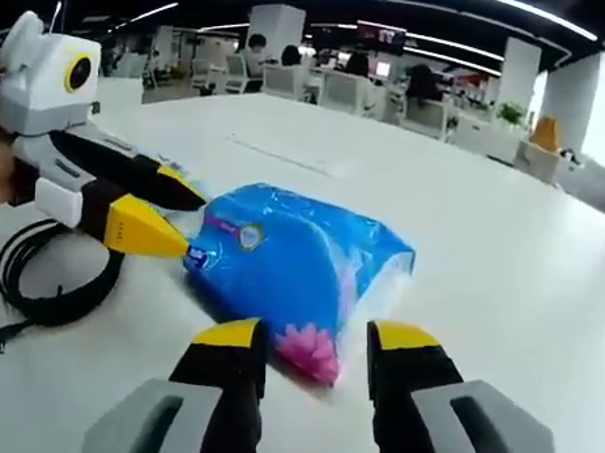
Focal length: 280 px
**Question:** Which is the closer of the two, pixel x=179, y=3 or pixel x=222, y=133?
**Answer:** Pixel x=222, y=133

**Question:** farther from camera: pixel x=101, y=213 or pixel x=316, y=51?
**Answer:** Pixel x=316, y=51

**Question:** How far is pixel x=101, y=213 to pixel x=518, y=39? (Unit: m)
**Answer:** Roughly 6.51 m

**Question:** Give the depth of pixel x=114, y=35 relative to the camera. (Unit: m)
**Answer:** Roughly 3.64 m

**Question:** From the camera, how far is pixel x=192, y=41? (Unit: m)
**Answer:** Roughly 4.26 m

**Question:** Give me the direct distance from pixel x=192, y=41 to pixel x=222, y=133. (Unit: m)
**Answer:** Roughly 5.46 m

